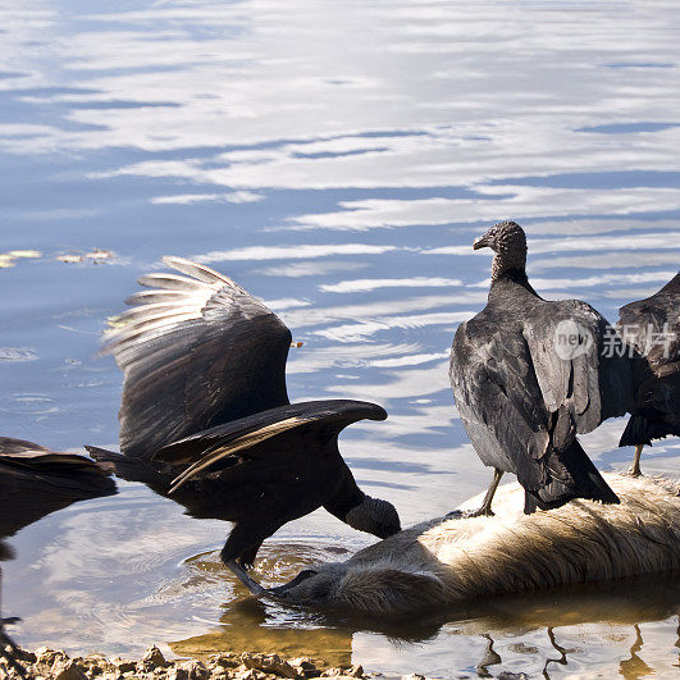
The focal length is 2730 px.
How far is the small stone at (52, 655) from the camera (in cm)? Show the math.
Edge pixels: (34, 652), (69, 660)
Actual size ~ 14.3 cm
Size in the image = sqrt((69 - 34)**2 + (660 - 652)**2) = 36 px
Distance = focal length * actual size / size in the image = 2730 * 14.3 / 36 = 1084.4 cm
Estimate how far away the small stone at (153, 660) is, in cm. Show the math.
Edge pixels: (140, 669), (163, 655)
Actual size ~ 10.3 cm
Size in the image = sqrt((163 - 140)**2 + (669 - 655)**2) = 27 px
Distance = focal length * actual size / size in the image = 2730 * 10.3 / 27 = 1041.4 cm
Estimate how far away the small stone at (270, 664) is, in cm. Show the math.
Edge pixels: (241, 656), (298, 672)
Actual size ~ 23.1 cm
Size in the image = sqrt((298 - 241)**2 + (672 - 656)**2) = 59 px
Distance = focal length * actual size / size in the image = 2730 * 23.1 / 59 = 1068.9 cm
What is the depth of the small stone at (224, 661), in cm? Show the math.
Edge pixels: (208, 660), (240, 660)
Actual size ~ 12.8 cm
Size in the image = 240 - 208 = 32 px
Distance = focal length * actual size / size in the image = 2730 * 12.8 / 32 = 1092.0 cm
